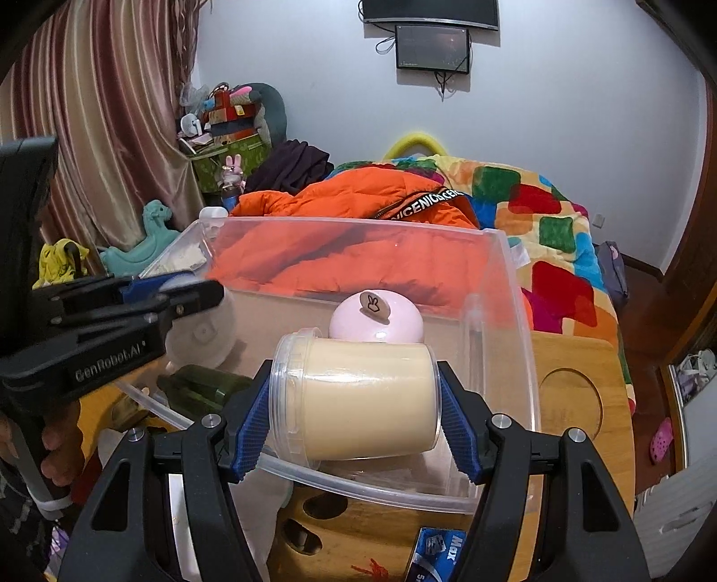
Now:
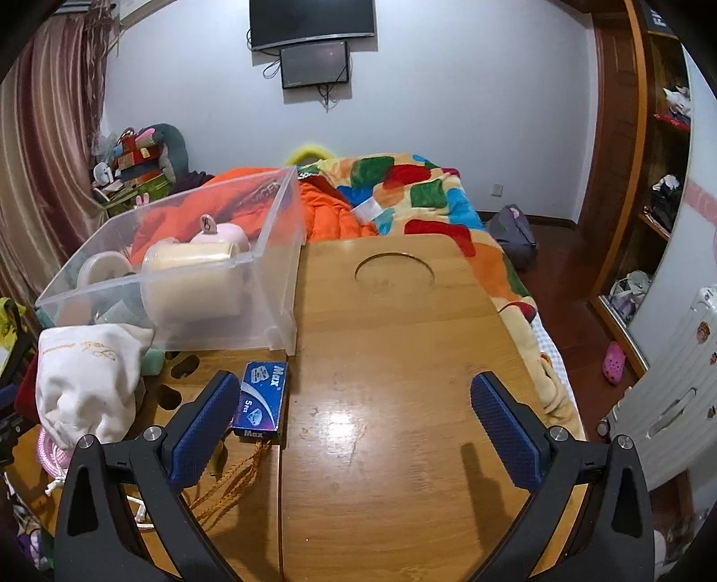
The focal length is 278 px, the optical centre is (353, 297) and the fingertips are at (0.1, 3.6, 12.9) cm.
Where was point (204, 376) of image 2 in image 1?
[354, 524]
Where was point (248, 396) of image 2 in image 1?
[420, 569]
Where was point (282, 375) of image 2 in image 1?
[459, 547]
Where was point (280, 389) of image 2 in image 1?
[455, 563]
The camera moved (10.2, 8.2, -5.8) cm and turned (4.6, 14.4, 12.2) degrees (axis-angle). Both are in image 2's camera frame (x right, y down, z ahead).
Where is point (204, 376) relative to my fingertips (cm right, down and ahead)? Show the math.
In image 1: (354, 524)
Lens distortion: too large to triangulate
Depth ≈ 16.3 cm
Right of the camera ≈ -10.0 cm
Down from the camera ≈ 5.4 cm
Offset = (right, down, depth) - fingertips = (-10.0, 5.4, 16.3) - (0.1, 3.6, 12.9) = (-10.1, 1.8, 3.4) cm
Is that point where the fingertips would close? no
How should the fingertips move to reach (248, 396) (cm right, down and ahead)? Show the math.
In image 1: (420, 569)
Lens distortion: too large to triangulate
Depth ≈ 14.2 cm
Right of the camera ≈ -5.9 cm
Down from the camera ≈ 5.6 cm
Offset = (right, down, depth) - fingertips = (-5.9, 5.6, 14.2) - (0.1, 3.6, 12.9) = (-6.0, 2.0, 1.3) cm
Is that point where the fingertips would close? no
